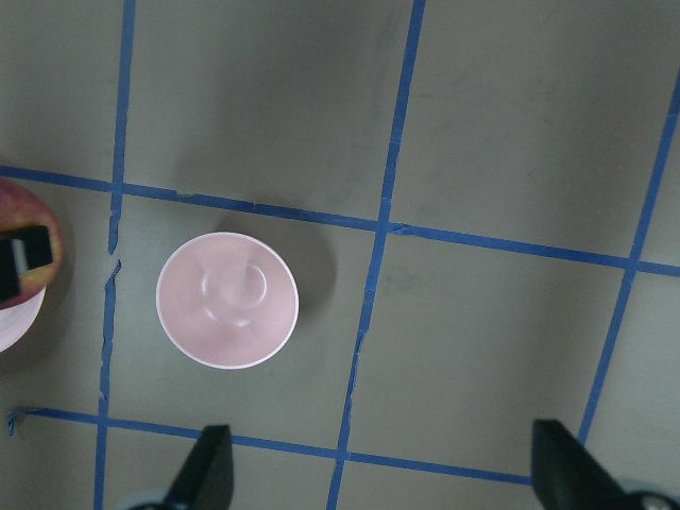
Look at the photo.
Prompt: What's the distance between the spot at pixel <251, 173> and the spot at pixel <83, 411> in centimetres? Answer in JSON.
Response: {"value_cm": 29.6}

Prompt: How much distance separates the camera from the spot at pixel <373, 172> in centimetres? Answer in JSON.
Response: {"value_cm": 44.0}

Prompt: Quick one: depth of the spot at pixel <83, 411> in centimetres? Answer in JSON.
Response: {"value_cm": 49.4}

Prompt: What depth does the camera see the spot at pixel <444, 149> at in centimetres? Answer in JSON.
Response: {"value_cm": 43.4}

Prompt: Less than 20 cm from the camera: is that where the spot at pixel <251, 173> is? Answer in JSON.
Response: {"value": false}

Prompt: Estimate the distance from the camera to the spot at pixel <180, 475>. (Unit: centimetres) Answer in JSON.
Response: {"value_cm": 11.7}

Prompt: Tell me how far into the scene the spot at pixel <665, 268> sits, measured from the camera. (Unit: centimetres) Answer in JSON.
Response: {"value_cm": 45.4}

Prompt: If I'm looking through this camera, how far away is the spot at pixel <204, 115> in centimetres? Answer in JSON.
Response: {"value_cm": 43.1}

